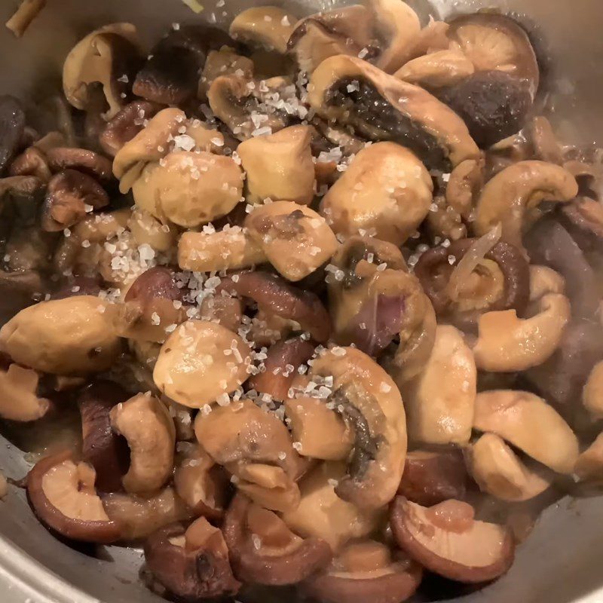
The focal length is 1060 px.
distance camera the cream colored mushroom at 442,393 10.6 inches
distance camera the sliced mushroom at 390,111 11.4 inches
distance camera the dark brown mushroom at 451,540 10.1 inches
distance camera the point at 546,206 11.9 inches
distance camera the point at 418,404 10.7 inches
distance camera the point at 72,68 12.4 inches
